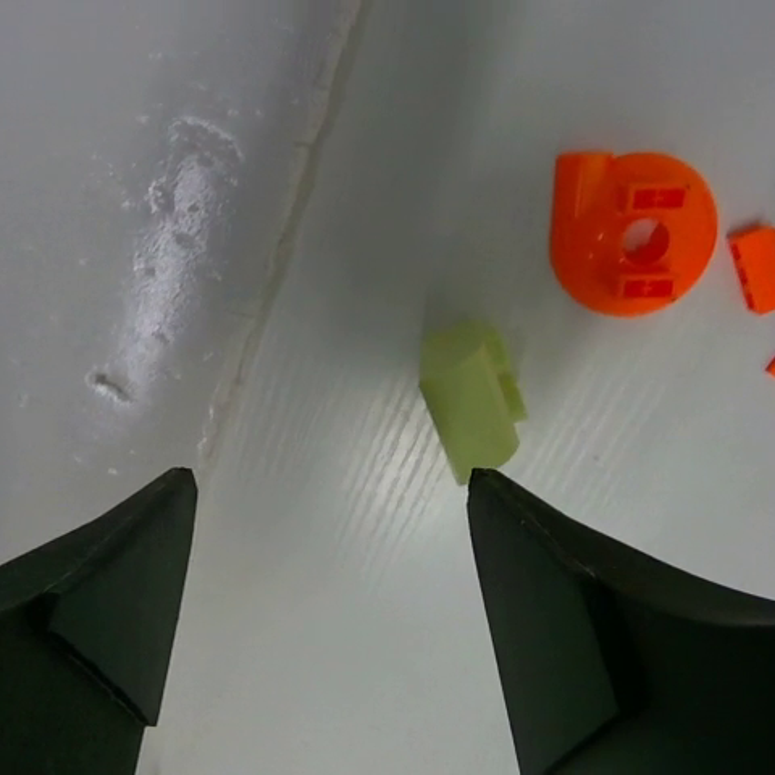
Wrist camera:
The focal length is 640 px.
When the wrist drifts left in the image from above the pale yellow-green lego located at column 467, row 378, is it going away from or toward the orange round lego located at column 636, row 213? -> Away from
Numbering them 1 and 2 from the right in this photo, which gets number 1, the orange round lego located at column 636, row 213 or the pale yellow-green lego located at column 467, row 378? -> The orange round lego
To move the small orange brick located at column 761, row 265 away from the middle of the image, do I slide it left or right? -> Right
